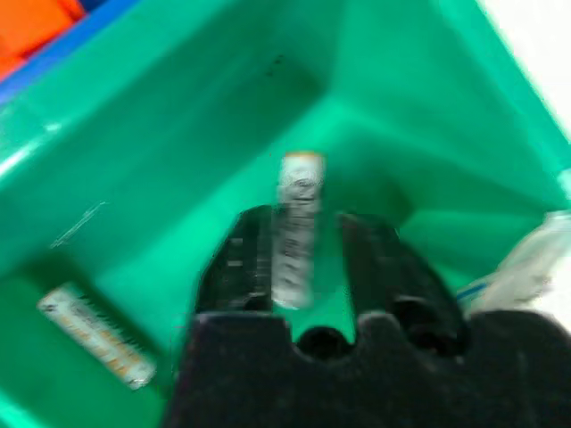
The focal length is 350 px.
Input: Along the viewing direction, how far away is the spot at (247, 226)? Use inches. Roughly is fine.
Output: About 4 inches.
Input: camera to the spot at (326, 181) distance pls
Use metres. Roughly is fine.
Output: About 0.16 metres.
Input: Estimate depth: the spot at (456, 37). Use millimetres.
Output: About 82 millimetres.
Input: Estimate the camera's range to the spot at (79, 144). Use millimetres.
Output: About 80 millimetres.
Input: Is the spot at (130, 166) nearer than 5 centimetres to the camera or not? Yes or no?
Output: No.
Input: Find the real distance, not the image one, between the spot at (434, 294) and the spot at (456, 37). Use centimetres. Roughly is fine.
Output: About 6 centimetres.
